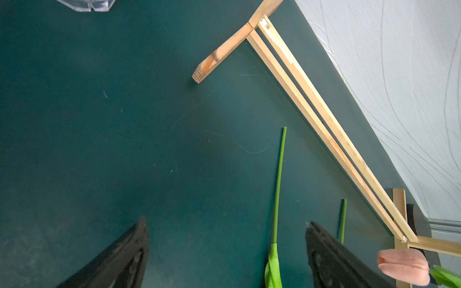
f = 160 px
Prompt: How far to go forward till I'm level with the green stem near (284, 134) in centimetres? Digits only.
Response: 17.5

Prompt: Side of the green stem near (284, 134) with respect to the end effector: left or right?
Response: right

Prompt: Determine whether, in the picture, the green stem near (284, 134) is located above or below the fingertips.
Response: above

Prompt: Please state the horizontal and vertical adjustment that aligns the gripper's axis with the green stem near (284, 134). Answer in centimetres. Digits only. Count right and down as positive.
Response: (9.1, 2.3)

